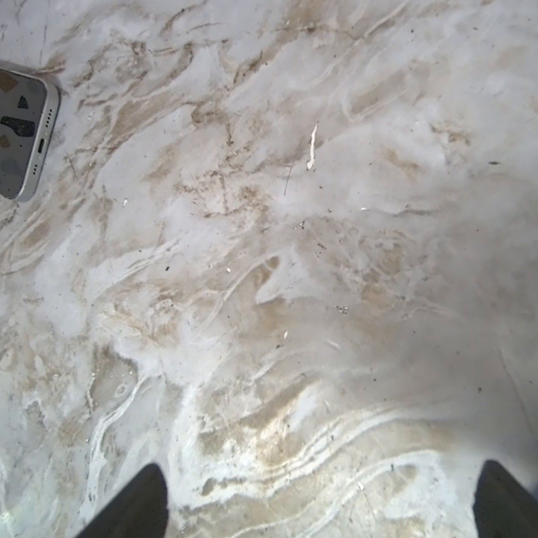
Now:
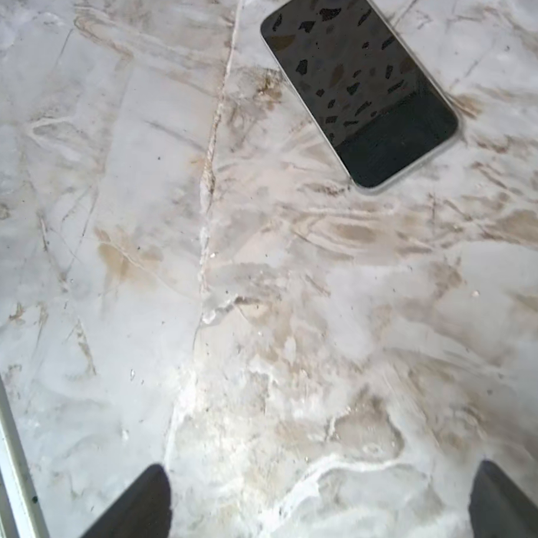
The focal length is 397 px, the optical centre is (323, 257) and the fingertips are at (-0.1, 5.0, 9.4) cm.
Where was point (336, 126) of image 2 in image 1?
out of view
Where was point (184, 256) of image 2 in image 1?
out of view
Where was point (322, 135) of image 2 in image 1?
out of view
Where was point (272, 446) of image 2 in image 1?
[63, 452]
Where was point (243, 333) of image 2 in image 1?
[8, 384]
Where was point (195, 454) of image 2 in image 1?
[23, 507]
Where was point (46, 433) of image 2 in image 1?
out of view
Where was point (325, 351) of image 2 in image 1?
[60, 345]
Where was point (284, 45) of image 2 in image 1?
out of view
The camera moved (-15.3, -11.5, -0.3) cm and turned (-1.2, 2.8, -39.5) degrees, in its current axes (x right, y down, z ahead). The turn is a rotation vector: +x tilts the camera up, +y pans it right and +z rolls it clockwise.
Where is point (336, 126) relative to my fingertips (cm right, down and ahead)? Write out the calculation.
Match in image 1: out of view, so can't triangulate
Depth ≈ 24.4 cm
Right of the camera ≈ 0.8 cm
Down from the camera ≈ -7.5 cm
Offset = (right, down, depth) - fingertips = (0.8, -7.5, 24.4) - (-0.1, 5.0, 9.4) = (0.9, -12.5, 15.0) cm
Would closing now pinch that exact spot? no
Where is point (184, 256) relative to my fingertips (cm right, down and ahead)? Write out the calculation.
Match in image 1: out of view, so can't triangulate
Depth ≈ 25.1 cm
Right of the camera = (x - centre x) * depth / focal length = (184 - 323) * 25.1 / 397 = -8.8 cm
Down from the camera = (y - centre y) * depth / focal length = (256 - 257) * 25.1 / 397 = -0.1 cm
Offset = (right, down, depth) - fingertips = (-8.8, -0.1, 25.1) - (-0.1, 5.0, 9.4) = (-8.7, -5.1, 15.7) cm
Would closing now pinch that exact spot? no
